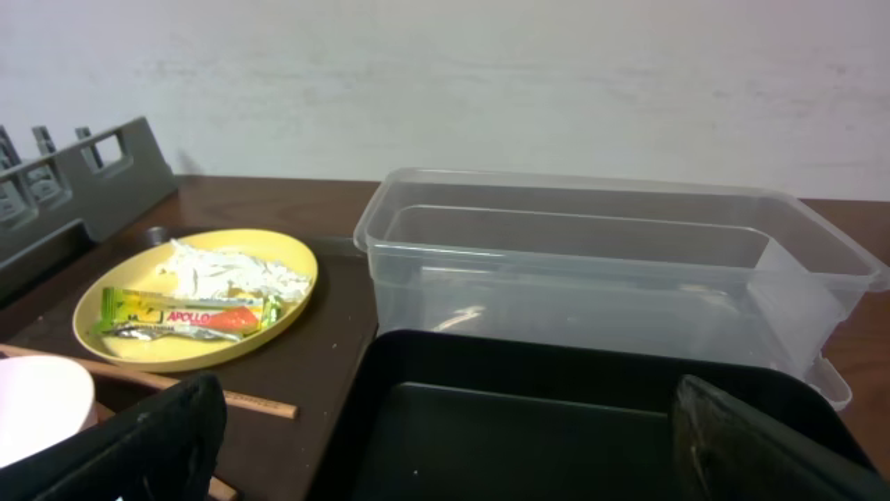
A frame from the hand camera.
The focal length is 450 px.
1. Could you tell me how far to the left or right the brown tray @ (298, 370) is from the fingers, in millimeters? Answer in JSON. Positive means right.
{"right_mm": -104}
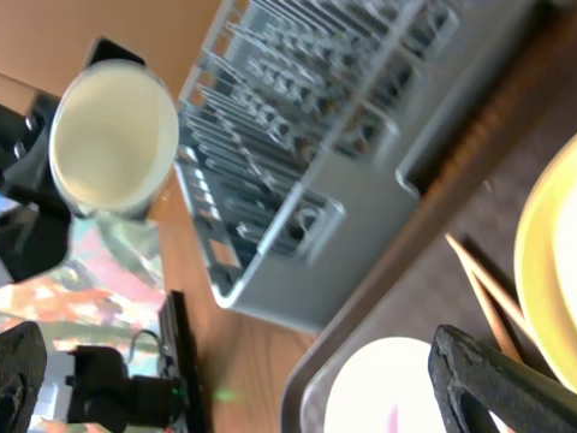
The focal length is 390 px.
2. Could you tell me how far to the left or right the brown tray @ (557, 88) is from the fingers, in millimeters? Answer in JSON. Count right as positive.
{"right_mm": 205}
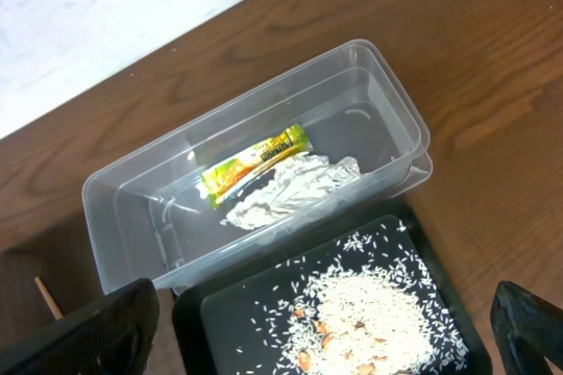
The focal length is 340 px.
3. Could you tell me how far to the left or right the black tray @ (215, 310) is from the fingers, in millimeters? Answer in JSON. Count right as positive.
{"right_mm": -118}
